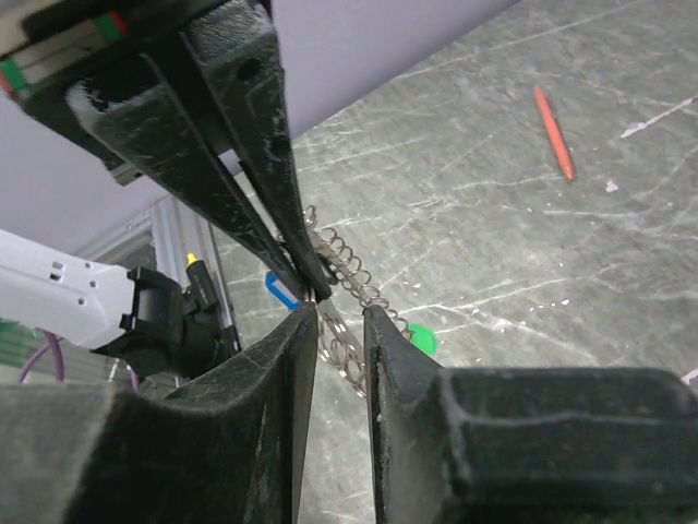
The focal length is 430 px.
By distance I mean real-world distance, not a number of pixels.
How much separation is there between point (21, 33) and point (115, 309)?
319 mm

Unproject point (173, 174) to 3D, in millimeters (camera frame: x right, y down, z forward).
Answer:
(-54, -25, 125)

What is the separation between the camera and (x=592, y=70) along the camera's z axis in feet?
1.671

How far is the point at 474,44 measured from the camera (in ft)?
1.962

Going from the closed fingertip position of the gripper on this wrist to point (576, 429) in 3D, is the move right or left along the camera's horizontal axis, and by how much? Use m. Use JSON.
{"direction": "right", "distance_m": 0.019}

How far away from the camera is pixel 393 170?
1.790 ft

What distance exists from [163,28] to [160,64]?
10 mm

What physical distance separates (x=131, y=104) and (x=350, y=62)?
572 millimetres

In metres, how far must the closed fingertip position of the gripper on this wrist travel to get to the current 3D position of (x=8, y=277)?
0.295

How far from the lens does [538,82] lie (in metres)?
0.529

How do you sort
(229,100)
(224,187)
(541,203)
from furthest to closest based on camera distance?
(541,203) > (224,187) > (229,100)

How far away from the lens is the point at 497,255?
1.459ft

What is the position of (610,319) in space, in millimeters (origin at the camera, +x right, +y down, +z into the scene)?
(226, 54, 381)

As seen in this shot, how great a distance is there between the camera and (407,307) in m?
0.454

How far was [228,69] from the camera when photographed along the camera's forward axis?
108 mm

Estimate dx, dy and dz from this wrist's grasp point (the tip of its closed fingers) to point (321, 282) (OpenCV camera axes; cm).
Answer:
(-1.2, -0.7, 3.5)

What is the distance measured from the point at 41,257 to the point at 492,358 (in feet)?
1.283

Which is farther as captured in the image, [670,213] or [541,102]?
[541,102]

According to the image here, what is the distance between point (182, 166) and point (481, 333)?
0.351 metres

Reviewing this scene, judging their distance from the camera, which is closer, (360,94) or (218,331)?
(218,331)

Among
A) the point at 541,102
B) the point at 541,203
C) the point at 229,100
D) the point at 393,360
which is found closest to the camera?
the point at 393,360

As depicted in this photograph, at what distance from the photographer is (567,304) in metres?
0.399

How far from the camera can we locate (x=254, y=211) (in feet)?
0.508

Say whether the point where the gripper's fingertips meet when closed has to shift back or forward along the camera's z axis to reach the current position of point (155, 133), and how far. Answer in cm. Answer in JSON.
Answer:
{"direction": "back", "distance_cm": 3.9}

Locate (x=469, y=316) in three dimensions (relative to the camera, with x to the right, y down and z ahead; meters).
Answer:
(0.112, 0.057, 0.426)

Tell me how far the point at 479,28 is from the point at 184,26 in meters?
0.617
